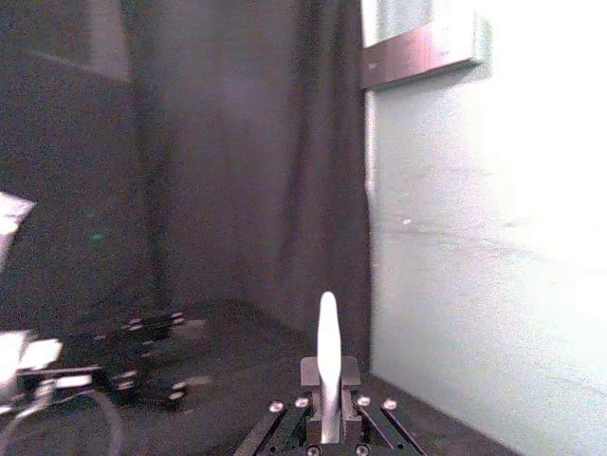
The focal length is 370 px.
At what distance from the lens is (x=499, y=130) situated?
2.084 ft

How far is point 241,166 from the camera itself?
0.794 metres

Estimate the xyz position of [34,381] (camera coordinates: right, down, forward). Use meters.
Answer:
(-0.214, 0.122, 0.295)

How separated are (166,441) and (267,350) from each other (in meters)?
0.221

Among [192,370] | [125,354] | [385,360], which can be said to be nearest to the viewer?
[125,354]

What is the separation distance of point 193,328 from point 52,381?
13.0cm

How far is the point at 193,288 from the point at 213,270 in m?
0.056

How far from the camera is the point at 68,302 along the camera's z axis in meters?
0.692

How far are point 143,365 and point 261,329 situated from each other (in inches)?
14.12

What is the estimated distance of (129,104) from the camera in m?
0.682

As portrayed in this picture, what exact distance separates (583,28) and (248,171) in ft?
1.991

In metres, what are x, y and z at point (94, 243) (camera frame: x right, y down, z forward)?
(-0.390, 0.028, 0.694)

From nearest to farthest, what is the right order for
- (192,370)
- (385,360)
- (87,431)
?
(87,431) → (192,370) → (385,360)

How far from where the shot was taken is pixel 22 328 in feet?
2.180

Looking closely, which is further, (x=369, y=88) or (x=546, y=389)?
(x=369, y=88)

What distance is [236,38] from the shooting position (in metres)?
0.743

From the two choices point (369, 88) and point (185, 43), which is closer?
point (185, 43)

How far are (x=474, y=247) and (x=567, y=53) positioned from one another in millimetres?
335

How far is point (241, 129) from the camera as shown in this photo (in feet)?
2.557

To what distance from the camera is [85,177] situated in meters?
0.668

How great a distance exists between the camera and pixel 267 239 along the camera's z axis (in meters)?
0.838

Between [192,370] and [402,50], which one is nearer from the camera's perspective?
[192,370]

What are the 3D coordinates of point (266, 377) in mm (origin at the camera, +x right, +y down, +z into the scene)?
(-49, 206, 515)
